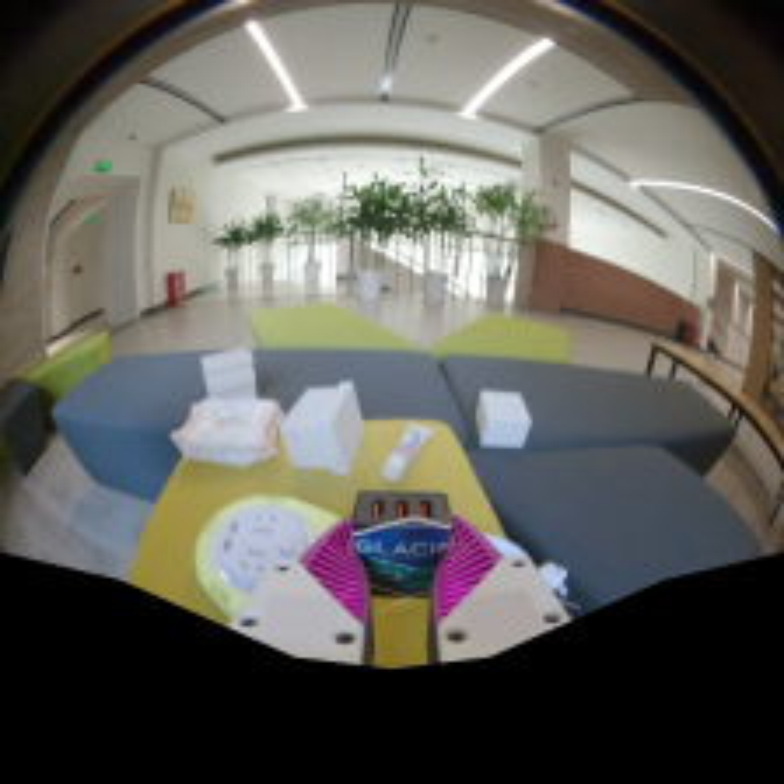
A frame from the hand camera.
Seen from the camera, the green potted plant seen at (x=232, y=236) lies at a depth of 478 cm.
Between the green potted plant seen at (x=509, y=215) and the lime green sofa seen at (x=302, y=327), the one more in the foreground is the lime green sofa.
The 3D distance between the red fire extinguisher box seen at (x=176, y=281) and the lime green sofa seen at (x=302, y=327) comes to 439 cm.
